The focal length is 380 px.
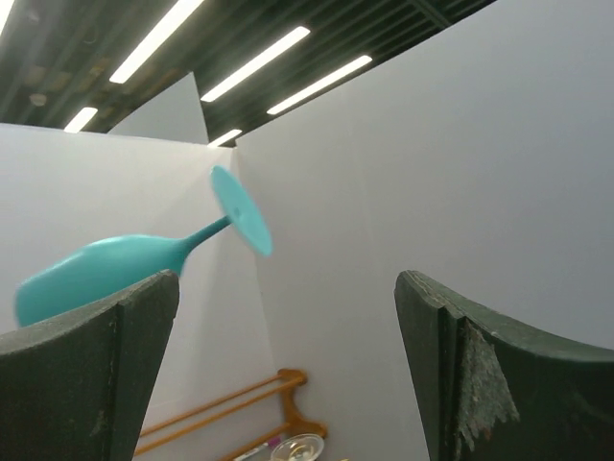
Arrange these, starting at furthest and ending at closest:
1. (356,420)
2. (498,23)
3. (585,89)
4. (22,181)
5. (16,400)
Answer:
(356,420) → (22,181) → (498,23) → (585,89) → (16,400)

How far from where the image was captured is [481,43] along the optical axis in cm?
68.1

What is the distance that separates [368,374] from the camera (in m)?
0.872

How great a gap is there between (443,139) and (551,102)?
0.184 meters

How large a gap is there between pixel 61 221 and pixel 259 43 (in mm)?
2246

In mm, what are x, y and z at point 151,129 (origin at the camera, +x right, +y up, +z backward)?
(-528, 353, -1266)

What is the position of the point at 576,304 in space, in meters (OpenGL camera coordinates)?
(0.438, -0.115, -0.609)

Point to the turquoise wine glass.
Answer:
[106,267]

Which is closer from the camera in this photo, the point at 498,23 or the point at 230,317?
the point at 498,23

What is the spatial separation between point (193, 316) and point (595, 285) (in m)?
0.813

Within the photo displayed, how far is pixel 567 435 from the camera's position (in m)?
0.060

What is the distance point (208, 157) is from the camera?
1034 millimetres

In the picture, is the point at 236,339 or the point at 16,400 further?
the point at 236,339

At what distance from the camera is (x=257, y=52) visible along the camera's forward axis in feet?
8.596

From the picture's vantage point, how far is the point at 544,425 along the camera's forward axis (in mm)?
64

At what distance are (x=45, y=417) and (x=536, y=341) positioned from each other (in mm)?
97

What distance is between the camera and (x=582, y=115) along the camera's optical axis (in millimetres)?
590

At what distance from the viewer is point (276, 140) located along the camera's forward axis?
101.6 centimetres
